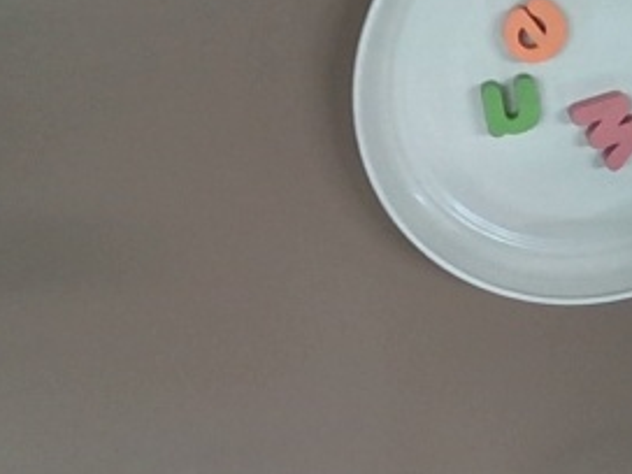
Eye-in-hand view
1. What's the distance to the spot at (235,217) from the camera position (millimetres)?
About 442 mm
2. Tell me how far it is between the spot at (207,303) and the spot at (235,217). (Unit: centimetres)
About 5.2 cm
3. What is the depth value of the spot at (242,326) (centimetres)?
About 47.1 cm
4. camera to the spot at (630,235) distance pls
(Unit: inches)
About 16.5 in
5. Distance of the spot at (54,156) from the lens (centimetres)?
About 43.5 cm
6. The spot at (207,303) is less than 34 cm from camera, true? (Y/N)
N
